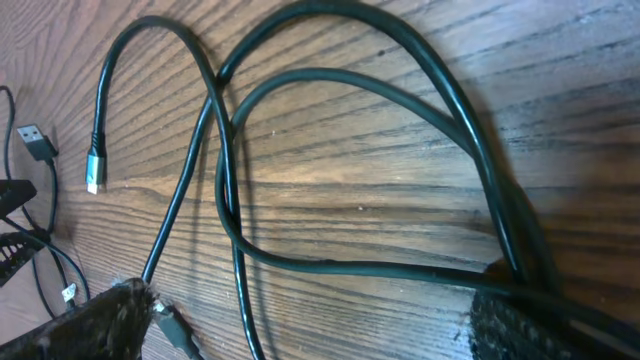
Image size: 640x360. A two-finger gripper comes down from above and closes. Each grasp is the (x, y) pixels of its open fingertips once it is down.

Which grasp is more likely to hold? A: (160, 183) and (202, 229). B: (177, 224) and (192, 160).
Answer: A

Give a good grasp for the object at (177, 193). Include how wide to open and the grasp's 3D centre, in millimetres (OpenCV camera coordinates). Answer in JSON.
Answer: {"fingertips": [[171, 174], [201, 204]], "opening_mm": 28, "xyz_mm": [-69, 5, 170]}

